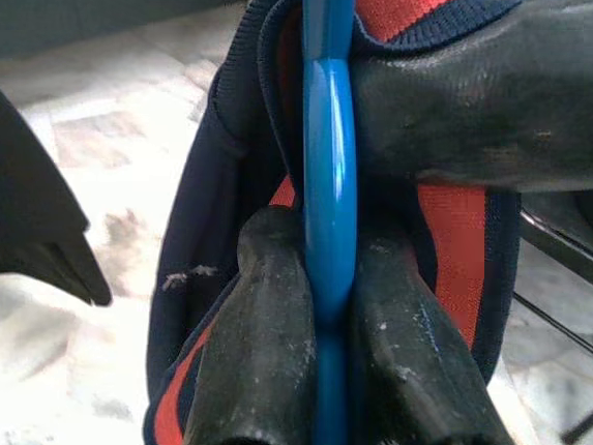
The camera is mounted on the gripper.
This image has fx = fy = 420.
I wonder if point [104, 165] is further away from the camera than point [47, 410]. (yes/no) yes
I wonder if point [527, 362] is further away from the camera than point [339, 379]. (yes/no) yes
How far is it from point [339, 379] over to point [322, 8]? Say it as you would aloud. six centimetres
